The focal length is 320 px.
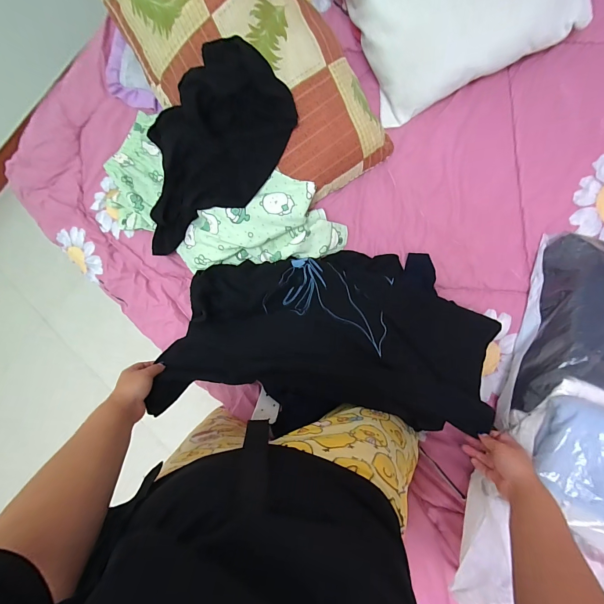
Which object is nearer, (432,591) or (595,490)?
(595,490)

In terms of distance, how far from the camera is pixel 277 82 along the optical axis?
51.8 cm

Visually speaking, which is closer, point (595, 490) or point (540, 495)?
point (540, 495)

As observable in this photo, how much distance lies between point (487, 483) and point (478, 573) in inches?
5.03

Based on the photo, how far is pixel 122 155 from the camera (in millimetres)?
683

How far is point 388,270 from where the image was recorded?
61.4cm

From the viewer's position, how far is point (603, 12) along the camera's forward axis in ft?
1.930

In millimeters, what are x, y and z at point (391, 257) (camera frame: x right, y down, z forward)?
(177, -89, 632)

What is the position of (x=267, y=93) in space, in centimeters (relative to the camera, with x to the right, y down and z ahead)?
(-5.6, -33.7, 51.8)

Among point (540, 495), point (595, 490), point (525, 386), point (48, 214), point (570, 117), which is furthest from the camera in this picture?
point (48, 214)

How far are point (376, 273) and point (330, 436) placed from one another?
30.3 centimetres

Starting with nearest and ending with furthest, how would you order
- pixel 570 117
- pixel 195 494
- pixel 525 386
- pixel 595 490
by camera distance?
pixel 195 494, pixel 595 490, pixel 525 386, pixel 570 117

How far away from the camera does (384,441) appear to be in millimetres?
508

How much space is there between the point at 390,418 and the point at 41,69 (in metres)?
1.196

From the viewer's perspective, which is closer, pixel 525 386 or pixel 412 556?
pixel 525 386

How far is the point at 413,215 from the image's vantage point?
632 millimetres

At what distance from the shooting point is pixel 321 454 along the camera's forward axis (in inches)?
17.84

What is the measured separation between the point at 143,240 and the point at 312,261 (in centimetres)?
37.5

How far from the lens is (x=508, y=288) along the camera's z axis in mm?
614

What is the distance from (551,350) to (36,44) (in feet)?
4.339

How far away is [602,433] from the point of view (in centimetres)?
46.0

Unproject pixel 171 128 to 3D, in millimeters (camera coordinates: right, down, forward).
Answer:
(-249, -331, 610)

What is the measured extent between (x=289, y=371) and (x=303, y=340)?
0.209 ft
